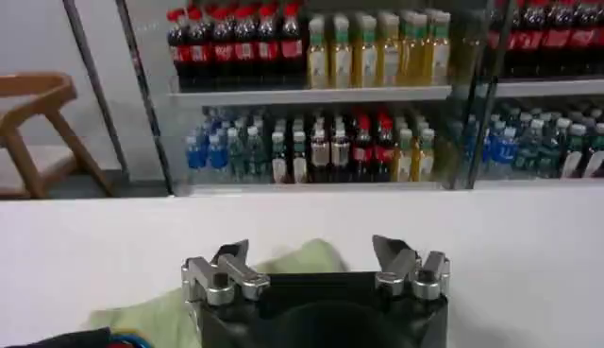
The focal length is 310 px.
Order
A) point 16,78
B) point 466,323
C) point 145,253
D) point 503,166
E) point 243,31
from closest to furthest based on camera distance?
point 466,323 → point 145,253 → point 243,31 → point 503,166 → point 16,78

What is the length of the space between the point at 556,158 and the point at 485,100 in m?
0.42

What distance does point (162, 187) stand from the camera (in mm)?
1832

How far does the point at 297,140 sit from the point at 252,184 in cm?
23.5

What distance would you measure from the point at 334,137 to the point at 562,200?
78.6 centimetres

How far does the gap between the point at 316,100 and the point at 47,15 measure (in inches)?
56.35

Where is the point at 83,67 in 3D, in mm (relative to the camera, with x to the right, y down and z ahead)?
(-1116, -563, 1553)

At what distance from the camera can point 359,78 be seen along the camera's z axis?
0.97 m

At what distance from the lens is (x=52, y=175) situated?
3.723 feet

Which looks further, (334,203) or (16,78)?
(16,78)

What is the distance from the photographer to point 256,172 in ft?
3.66

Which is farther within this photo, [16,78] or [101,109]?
[101,109]

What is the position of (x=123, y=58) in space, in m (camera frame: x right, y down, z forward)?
(-0.894, -0.595, 1.516)

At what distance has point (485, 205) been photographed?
0.29 meters

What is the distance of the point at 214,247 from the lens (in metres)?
0.26

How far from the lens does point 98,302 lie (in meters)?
0.21

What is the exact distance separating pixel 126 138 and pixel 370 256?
1840 mm

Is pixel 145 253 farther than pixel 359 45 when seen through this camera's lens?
No

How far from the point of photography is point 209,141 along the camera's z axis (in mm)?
1076

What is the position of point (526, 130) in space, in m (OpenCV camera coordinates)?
(0.725, -0.164, 1.017)

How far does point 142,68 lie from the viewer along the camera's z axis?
88.2 cm

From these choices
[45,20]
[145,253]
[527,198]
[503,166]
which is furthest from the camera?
[45,20]

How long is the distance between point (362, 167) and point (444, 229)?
0.83 meters
